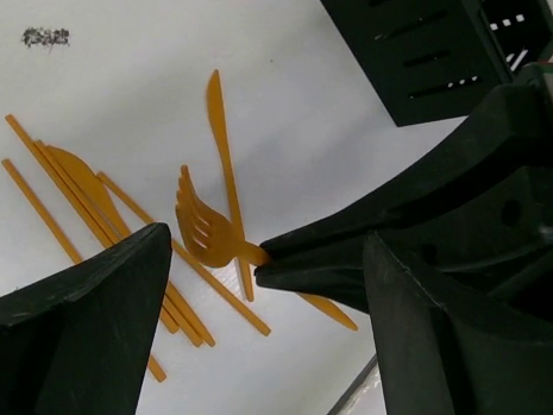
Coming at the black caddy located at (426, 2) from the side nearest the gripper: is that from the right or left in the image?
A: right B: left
B: left
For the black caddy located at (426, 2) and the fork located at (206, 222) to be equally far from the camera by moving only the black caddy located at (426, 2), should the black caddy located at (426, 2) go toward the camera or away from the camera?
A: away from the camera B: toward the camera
B: toward the camera
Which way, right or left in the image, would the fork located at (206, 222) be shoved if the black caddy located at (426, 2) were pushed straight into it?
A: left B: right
A: left
